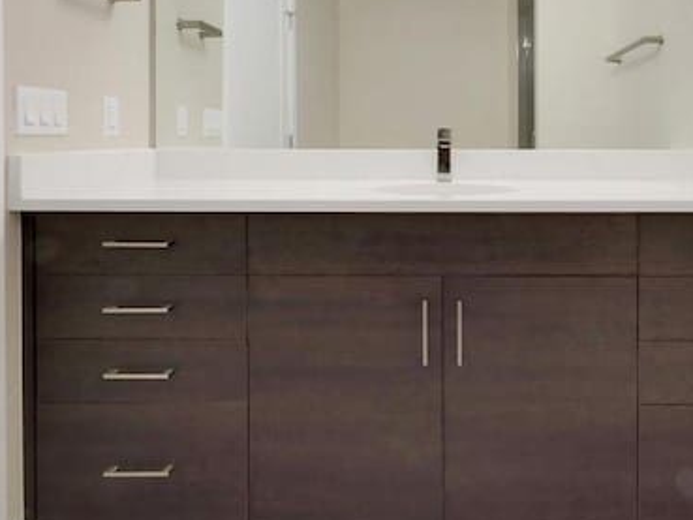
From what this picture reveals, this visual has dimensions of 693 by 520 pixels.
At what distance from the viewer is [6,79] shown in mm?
1906

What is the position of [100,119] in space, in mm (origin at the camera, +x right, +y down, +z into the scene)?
(-603, -349, 2345)

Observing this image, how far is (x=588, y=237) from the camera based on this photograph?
194 cm

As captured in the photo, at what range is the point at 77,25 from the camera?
221 centimetres

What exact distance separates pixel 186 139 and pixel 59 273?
0.73 meters

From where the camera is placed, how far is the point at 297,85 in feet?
8.67

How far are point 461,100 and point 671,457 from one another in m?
1.14

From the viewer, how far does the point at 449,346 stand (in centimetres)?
199

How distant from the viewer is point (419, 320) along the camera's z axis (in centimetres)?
198

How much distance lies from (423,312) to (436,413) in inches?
8.6

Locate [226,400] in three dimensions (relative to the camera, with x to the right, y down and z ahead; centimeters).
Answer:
(-25, 30, 204)

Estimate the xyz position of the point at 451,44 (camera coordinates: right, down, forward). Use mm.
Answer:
(297, -611, 2595)

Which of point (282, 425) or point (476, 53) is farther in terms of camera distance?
point (476, 53)

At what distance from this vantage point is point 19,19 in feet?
6.36

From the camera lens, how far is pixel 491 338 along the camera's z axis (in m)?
1.98

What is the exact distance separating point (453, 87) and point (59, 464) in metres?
1.39

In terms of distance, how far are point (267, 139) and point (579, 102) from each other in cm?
88

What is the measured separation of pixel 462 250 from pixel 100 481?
91cm

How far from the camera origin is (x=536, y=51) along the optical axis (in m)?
2.58

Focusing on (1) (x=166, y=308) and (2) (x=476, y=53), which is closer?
(1) (x=166, y=308)

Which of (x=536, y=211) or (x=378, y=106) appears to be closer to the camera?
(x=536, y=211)
